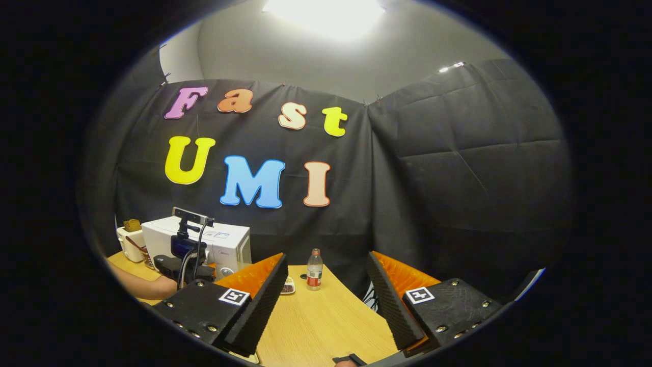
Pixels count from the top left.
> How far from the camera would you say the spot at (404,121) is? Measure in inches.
29.7 in
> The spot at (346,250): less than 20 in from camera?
no
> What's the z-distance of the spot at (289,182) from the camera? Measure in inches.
33.7 in
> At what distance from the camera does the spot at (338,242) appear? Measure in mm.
898 mm
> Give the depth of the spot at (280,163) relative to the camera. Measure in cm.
85.0 cm
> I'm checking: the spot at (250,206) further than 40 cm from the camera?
yes
